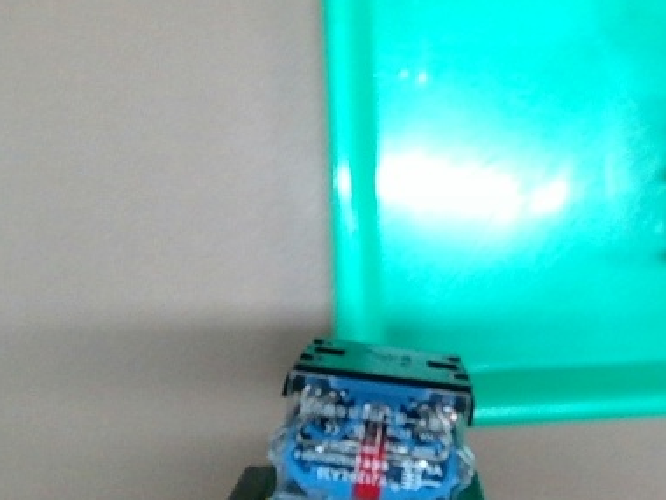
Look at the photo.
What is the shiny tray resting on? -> The tray is resting on a plain greyish surface.
the point at x=319, y=216 further than 20 centimeters from cam -> yep
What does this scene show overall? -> A small see-through blue electrical component with a black edge and a red stripe is at the bottom of the view. A shiny green tray lies on a plain greyish surface, with bright light reflecting off it.
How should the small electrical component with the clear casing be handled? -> Grip it gently by its sides
What's the camera depth reading for the point at x=265, y=346? Give it in centimeters. Number only. -> 31.3
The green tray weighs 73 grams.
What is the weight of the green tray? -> The green tray weighs 73 grams.
Is the point at x=181, y=213 nearer the camera than the blue-and-black push-button switch at x=370, y=455, or is it the reverse? -> blue-and-black push-button switch at x=370, y=455
